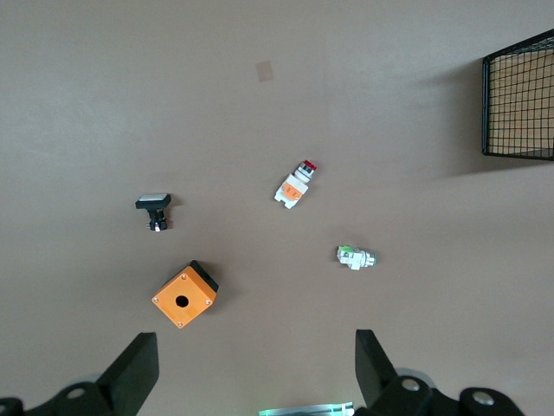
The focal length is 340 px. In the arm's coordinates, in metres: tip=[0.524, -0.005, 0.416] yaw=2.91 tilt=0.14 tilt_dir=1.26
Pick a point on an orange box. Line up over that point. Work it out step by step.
Orange box: at (189, 294)
Where the gripper would land: (275, 192)
Offset right in the picture ≈ -0.147 m
Offset up in the picture ≈ -0.159 m
Picture right, in the arm's axes = (cos(yaw), sin(yaw)) = (cos(2.91), sin(2.91)) = (-0.973, 0.230)
Picture up, in the arm's axes = (-sin(yaw), cos(yaw)) = (-0.230, -0.973)
Move = offset right × picture right + offset up × picture up = -0.147 × (-0.973, 0.230) + (-0.159) × (-0.230, -0.973) = (0.180, 0.121) m
Target = tip + move = (0.524, -0.005) + (0.180, 0.121) = (0.704, 0.116) m
Length of the move = √(0.180² + 0.121²) = 0.217 m
Already lined up (within 0.02 m)? 0.217 ≥ 0.02, so no
